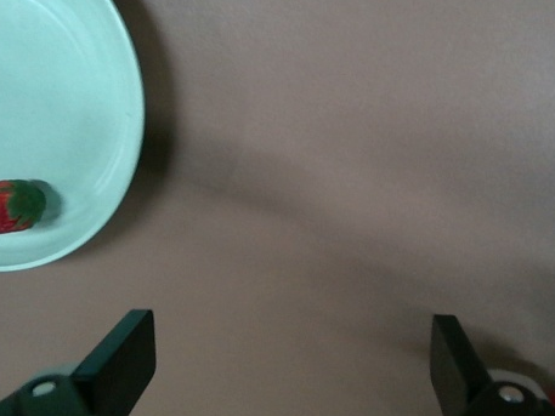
Operator: how far sideways is the mint-green plate at (40, 24) from the tool tip
Measure in inches.
Robot: Approximately 5.7 in to the left.
Operator: on the wrist cam picture how far up or down is the mint-green plate at (40, 24) from where the fingers aim
Measure in inches.
Robot: You need 5.1 in up.
Operator: How far ahead, along the approach direction, is the mint-green plate at (40, 24) from the gripper fingers (inches)?
Robot: Around 4.0 in forward.
